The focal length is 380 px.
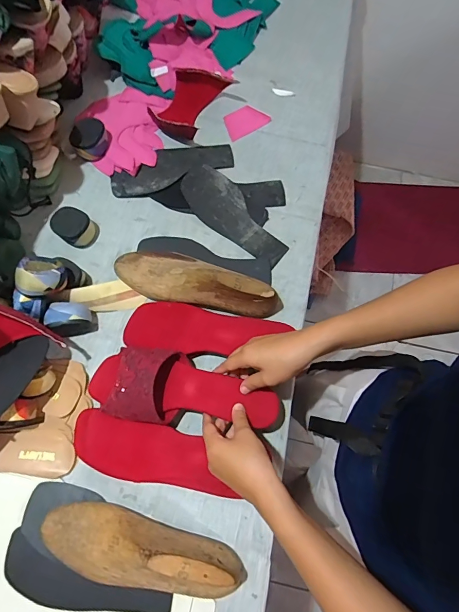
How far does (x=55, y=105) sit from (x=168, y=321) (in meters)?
0.368

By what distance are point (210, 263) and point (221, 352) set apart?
0.137 meters

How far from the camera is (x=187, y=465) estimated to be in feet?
1.589

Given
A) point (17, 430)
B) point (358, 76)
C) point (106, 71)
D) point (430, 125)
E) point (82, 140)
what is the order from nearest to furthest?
point (17, 430), point (82, 140), point (106, 71), point (358, 76), point (430, 125)

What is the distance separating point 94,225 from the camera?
611mm

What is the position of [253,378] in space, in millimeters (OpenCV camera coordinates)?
(29, 89, 467)

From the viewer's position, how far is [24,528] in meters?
0.472

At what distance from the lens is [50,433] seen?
0.509 m

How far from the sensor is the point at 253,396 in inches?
18.88

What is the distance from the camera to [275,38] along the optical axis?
730 millimetres

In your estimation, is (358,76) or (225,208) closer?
(225,208)

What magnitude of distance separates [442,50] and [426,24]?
0.485 feet

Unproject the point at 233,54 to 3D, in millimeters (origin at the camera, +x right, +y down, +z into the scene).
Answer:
(7, -478, 717)

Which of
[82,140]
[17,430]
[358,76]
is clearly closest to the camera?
[17,430]

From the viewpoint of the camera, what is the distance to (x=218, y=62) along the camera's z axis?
70.5 cm

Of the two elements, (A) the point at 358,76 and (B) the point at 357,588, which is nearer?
(B) the point at 357,588

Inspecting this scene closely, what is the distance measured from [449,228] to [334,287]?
55.9 centimetres

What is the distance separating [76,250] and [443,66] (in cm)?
137.6

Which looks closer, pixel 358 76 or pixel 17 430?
pixel 17 430

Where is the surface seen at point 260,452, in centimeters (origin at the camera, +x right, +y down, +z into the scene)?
(3.3, 15.6, 40.4)

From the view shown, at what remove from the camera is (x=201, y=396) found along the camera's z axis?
0.493m

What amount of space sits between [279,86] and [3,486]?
2.540 feet

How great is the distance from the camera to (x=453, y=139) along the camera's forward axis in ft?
4.902
